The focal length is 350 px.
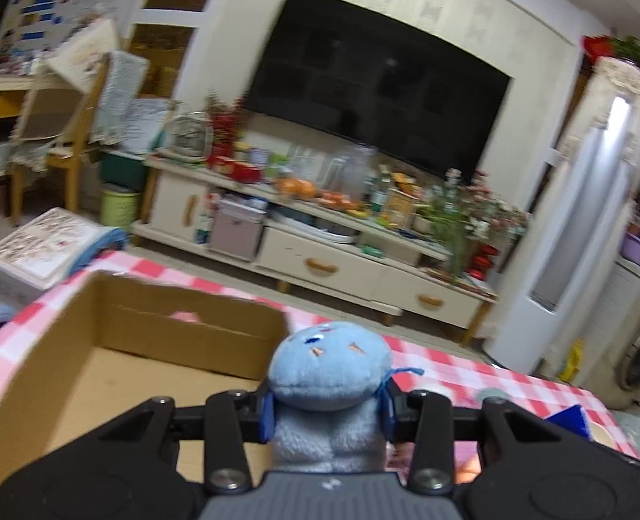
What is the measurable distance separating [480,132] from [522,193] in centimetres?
41.8

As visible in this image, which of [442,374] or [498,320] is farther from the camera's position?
[498,320]

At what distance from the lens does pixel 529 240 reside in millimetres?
1398

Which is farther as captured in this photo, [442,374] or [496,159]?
[496,159]

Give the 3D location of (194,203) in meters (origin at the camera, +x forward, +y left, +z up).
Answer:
(1.350, 0.514, 0.240)

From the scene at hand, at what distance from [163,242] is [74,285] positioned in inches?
41.27

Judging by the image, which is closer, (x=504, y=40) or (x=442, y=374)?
(x=442, y=374)

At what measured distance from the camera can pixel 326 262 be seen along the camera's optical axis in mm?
1409

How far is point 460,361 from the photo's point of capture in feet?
1.85

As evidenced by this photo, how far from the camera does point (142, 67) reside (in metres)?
1.25

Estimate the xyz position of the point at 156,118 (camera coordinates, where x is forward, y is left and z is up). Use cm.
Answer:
(141.6, 77.2, 68.7)

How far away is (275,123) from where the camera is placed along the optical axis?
1504 millimetres

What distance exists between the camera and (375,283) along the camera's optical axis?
56.77 inches

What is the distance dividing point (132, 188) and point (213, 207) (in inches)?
16.51

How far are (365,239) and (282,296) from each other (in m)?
0.42

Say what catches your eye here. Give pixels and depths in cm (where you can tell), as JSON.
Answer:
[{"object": "light blue plush toy", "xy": [331, 374]}, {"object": "yellow chair", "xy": [31, 157]}, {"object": "TV cabinet", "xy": [333, 258], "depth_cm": 140.3}, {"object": "open cardboard box", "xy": [113, 342], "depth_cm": 31.3}]

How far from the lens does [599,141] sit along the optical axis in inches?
44.29

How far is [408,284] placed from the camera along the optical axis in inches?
56.90
